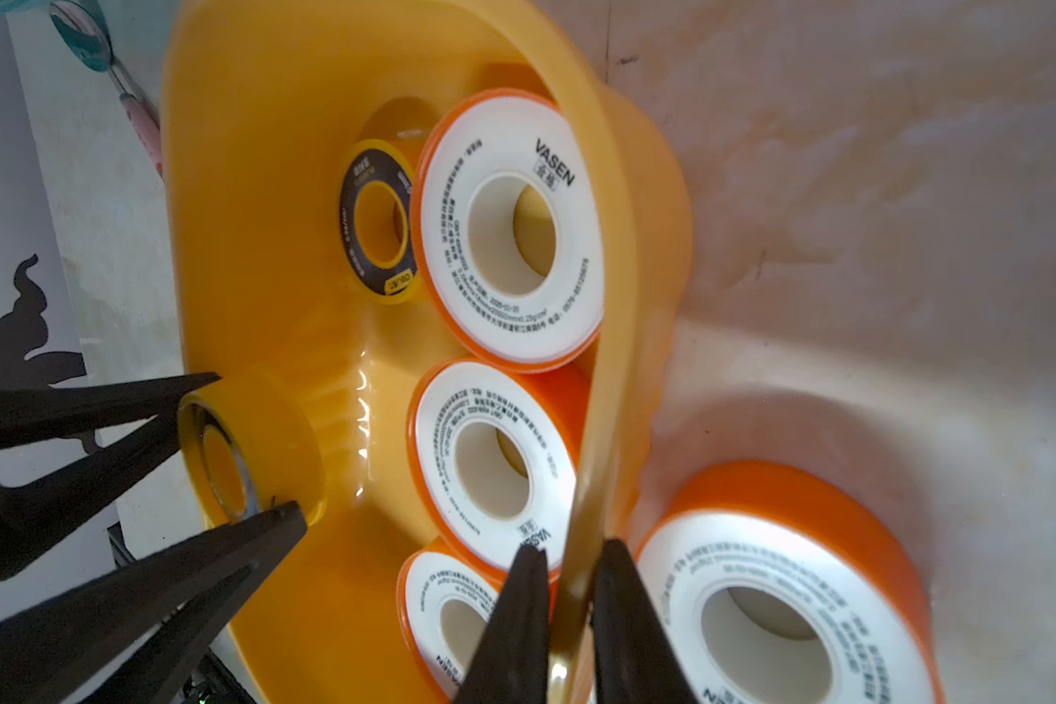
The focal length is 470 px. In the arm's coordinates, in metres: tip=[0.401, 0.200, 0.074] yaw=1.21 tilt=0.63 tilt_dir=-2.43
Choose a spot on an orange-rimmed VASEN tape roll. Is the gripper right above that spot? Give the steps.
Orange-rimmed VASEN tape roll: pixel (494, 424)
Spot straight below the gripper: (574, 569)
Offset right in the picture ≈ -0.053 m
Offset up in the picture ≈ 0.004 m
Picture right, in the arm's axes = (cos(yaw), sin(yaw)) = (cos(1.21), sin(1.21)) = (0.353, 0.936)
Picture up, in the arm's axes = (-sin(yaw), cos(yaw)) = (-0.936, 0.353)
Move = offset right × picture right + offset up × picture up = -0.053 × (0.353, 0.936) + 0.004 × (-0.936, 0.353) = (-0.022, -0.048) m
New position = tip + move = (0.401, 0.200) + (-0.022, -0.048) = (0.379, 0.152) m
Distance to move = √((-0.022)² + (-0.048)²) = 0.053 m
Lined up (within 0.02 m)? 0.053 ≥ 0.02, so no
